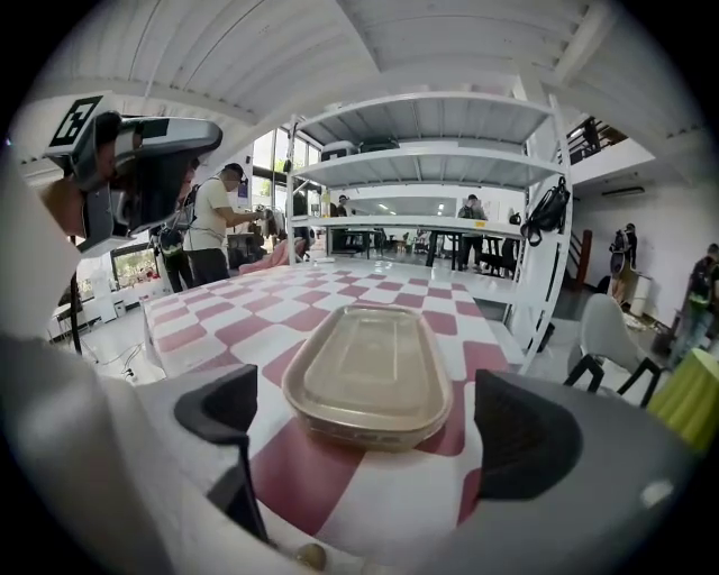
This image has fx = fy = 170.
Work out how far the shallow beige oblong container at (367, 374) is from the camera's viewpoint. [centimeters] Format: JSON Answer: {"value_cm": 15.8}
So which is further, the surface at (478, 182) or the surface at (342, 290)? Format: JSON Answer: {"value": "surface at (478, 182)"}
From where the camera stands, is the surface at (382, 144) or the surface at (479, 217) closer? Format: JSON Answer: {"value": "surface at (382, 144)"}
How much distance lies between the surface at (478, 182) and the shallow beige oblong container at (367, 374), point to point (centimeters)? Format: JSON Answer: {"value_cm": 186.8}
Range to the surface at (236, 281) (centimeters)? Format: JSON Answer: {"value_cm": 53.9}
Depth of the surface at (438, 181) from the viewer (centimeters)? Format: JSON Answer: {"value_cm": 139.8}
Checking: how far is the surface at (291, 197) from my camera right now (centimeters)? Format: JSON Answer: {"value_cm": 133.3}
